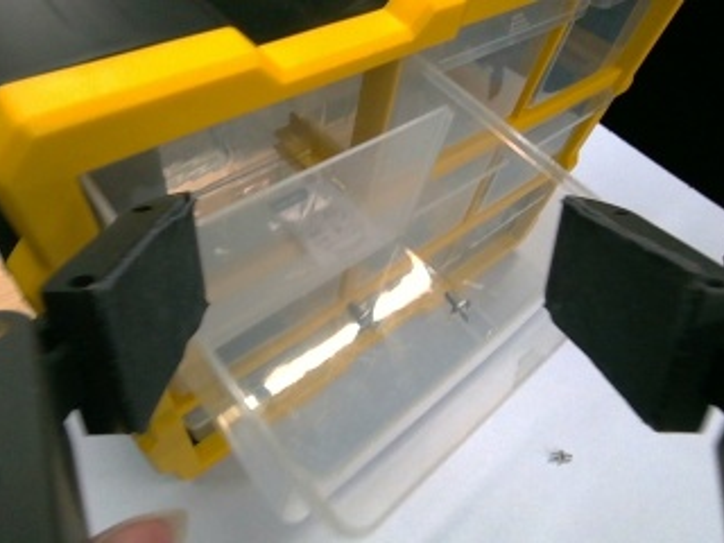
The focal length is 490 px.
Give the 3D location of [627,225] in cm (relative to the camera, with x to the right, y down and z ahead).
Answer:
(4.9, -0.9, 9.2)

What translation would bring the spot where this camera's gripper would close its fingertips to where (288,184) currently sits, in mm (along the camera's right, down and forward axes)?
(-22, -20, 30)

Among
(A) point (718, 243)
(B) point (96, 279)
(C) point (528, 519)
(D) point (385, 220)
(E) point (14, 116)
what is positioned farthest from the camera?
(A) point (718, 243)

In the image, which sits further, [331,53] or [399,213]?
[399,213]

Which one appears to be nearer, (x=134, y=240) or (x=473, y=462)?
(x=134, y=240)

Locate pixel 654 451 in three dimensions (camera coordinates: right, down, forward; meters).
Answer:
(0.248, 0.153, 0.420)

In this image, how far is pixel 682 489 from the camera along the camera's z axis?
40.5 cm

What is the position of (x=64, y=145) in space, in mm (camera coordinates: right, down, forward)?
(-65, -27, 104)

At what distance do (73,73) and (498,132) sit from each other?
0.121 meters

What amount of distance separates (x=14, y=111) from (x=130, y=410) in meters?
0.069

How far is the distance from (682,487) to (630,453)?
0.045 meters

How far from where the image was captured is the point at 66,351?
0.071m

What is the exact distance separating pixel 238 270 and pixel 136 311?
7.3cm

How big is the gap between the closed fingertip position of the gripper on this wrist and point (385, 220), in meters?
0.092

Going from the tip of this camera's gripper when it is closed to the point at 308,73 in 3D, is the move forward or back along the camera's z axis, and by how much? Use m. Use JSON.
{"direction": "forward", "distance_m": 0.032}

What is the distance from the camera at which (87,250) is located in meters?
0.079

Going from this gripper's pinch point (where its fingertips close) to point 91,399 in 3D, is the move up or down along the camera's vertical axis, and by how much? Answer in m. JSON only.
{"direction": "down", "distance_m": 0.025}

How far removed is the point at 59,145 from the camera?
0.104m

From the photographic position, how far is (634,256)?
0.086 meters

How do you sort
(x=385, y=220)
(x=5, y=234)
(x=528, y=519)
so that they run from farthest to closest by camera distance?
(x=528, y=519)
(x=385, y=220)
(x=5, y=234)

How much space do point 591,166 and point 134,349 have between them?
0.662m

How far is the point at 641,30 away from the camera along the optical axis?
33.4 centimetres

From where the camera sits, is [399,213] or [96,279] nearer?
[96,279]

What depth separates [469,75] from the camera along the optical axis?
8.86 inches

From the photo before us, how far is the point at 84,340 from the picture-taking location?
0.236 ft

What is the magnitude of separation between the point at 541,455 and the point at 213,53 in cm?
39.3

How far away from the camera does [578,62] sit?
319 millimetres
